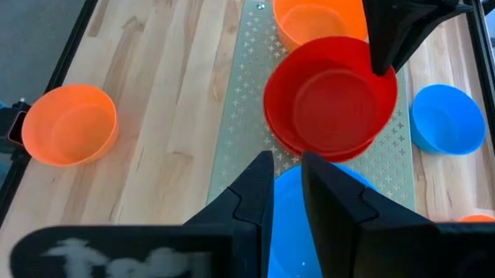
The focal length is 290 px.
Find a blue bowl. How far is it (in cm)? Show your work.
Location: (445, 114)
Endpoints: (447, 86), (447, 154)
Size in the image = 154 - 86 = 68 px
Actual size ~ 11.2 cm
Depth = focal length * actual size / size in the image = 290 * 11.2 / 68 = 47.8 cm
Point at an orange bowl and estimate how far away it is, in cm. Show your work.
Location: (70, 127)
Endpoints: (63, 86), (76, 164)
Size in the image = sqrt((76 - 63)**2 + (164 - 86)**2) = 79 px
Actual size ~ 11.3 cm
Depth = focal length * actual size / size in the image = 290 * 11.3 / 79 = 41.5 cm
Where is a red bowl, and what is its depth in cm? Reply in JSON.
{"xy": [330, 101], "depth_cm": 30.9}
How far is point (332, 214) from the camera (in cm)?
7.4
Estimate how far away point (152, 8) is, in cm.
52.6
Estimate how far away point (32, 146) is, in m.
0.375
